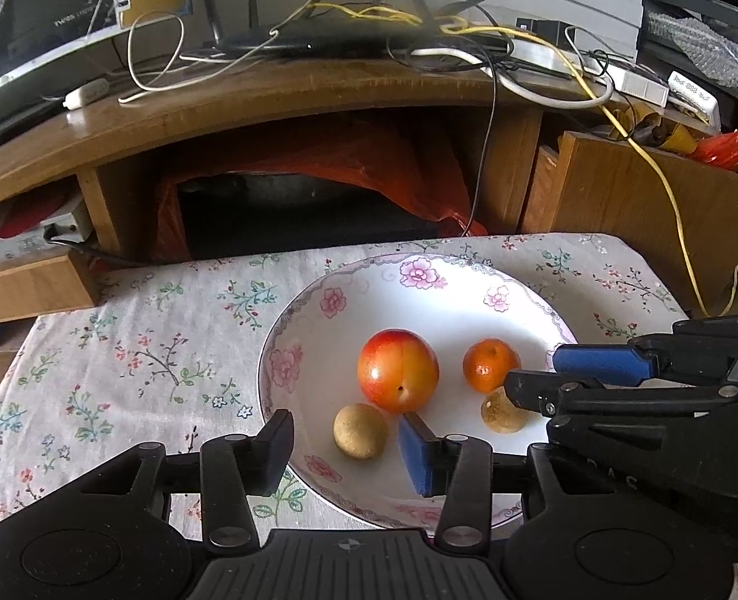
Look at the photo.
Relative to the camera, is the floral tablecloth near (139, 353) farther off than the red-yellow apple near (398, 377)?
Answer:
Yes.
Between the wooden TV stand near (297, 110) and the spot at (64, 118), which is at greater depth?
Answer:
The spot at (64, 118).
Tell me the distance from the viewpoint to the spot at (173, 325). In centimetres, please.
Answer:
27.0 centimetres.
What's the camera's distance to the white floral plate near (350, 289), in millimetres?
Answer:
261 millimetres.
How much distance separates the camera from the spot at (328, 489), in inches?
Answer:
6.2 inches.
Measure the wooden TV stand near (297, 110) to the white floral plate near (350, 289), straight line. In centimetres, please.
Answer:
13.9 centimetres.
